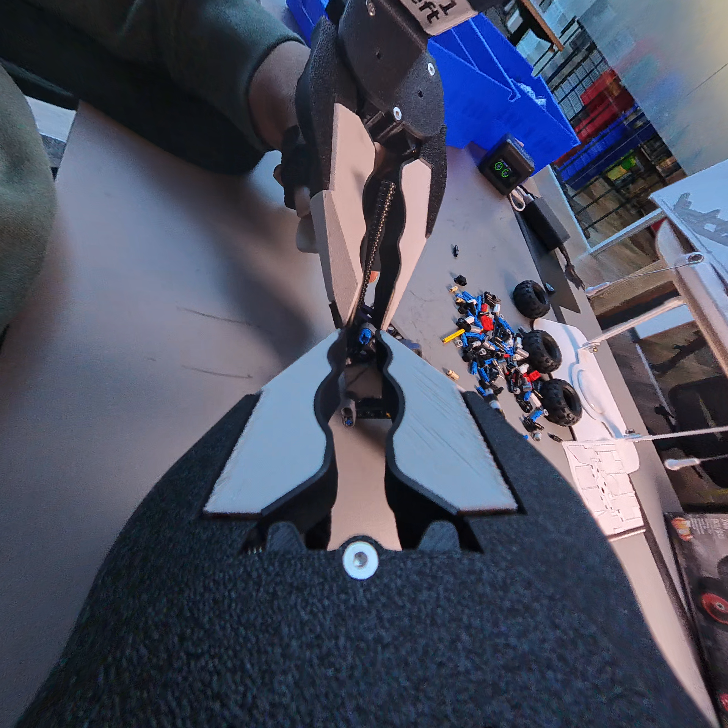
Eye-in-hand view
Is it the case that pixel (698, 239) lies farther from the camera than pixel (522, 170)? Answer: No.
What's the camera's distance to pixel (278, 460) (mm)? Answer: 74 mm.
I wonder if pixel (419, 319) is further away from the camera than pixel (515, 232). Answer: No.
distance from camera to pixel (80, 119) (mm)? Answer: 191 mm.
Estimate the real-world distance between pixel (419, 319) and pixel (278, 460). Use mm. Answer: 249 mm.
Pixel (663, 393) to pixel (522, 170), how far (mm)? Answer: 3748 mm.
